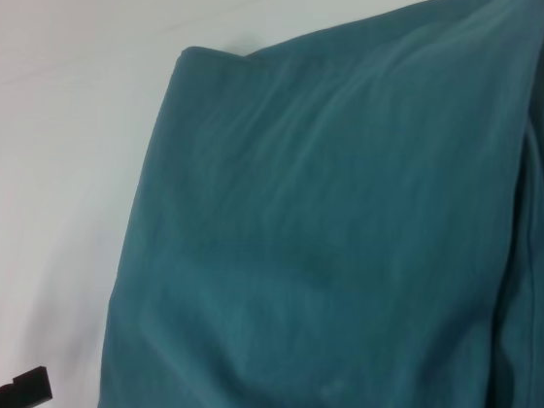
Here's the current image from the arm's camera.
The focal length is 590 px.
dist the point at (425, 201) to the point at (77, 241), in inches? around 12.1 inches
In terms of distance to the camera, which is greater: the point at (133, 269) or the point at (185, 40)? the point at (185, 40)
Which is at less depth: the point at (538, 259) or the point at (269, 337)? the point at (538, 259)
Please report the distance between the lens and the point at (425, 201). I need it in inches. around 8.5 inches
